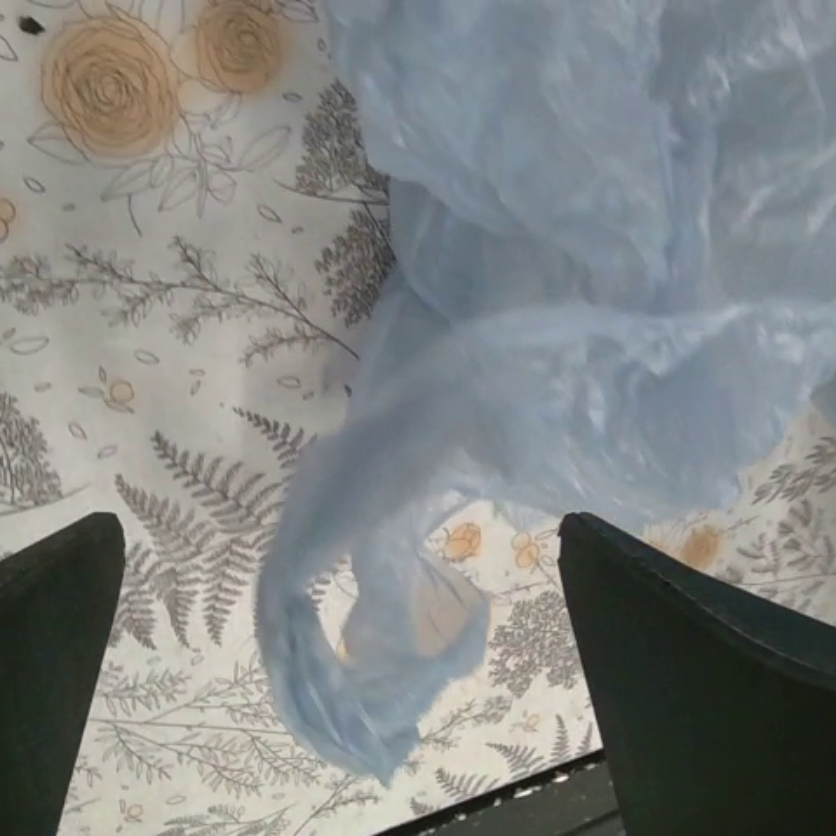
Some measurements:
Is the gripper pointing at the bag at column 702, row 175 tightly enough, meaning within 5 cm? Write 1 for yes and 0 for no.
0

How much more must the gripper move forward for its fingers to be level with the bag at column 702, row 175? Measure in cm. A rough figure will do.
That'd be 10 cm.

